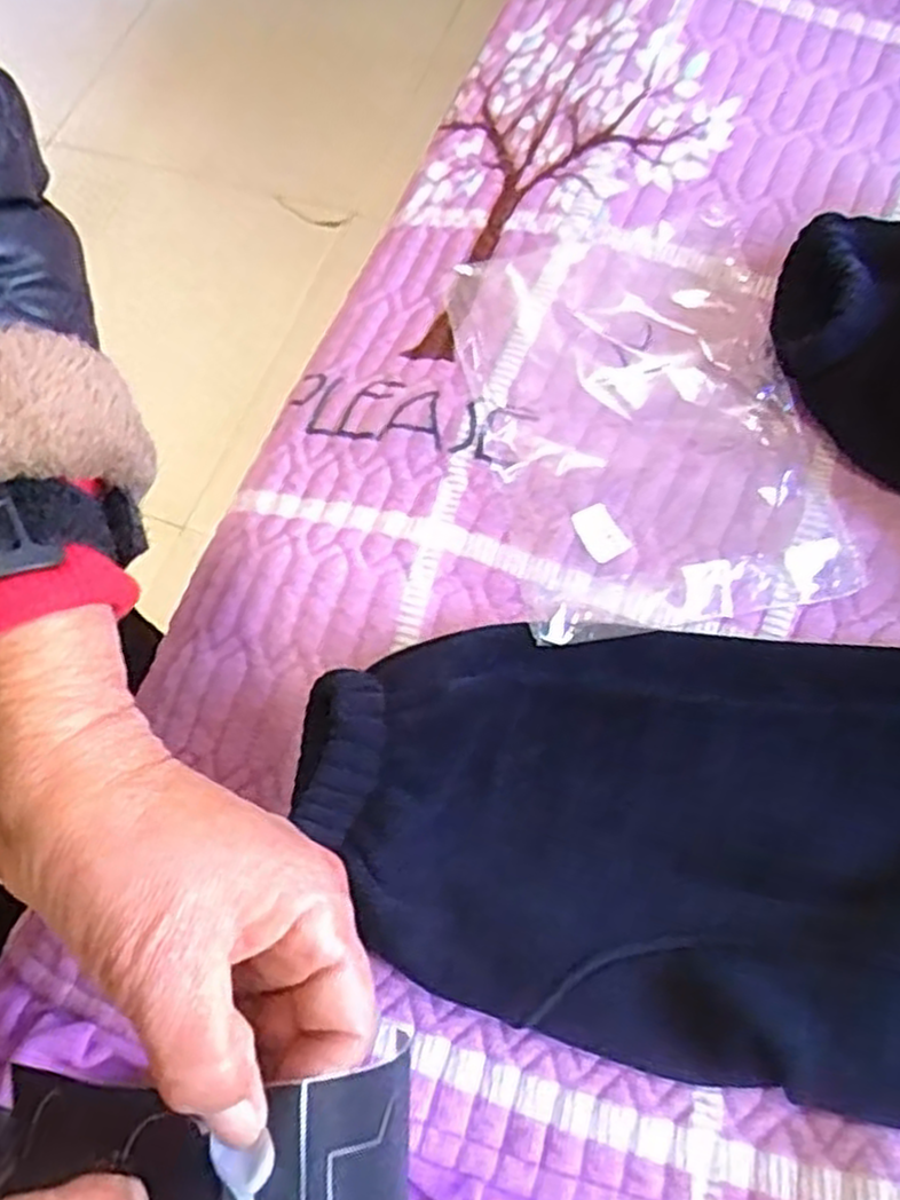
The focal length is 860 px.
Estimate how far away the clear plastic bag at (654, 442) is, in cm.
46.9
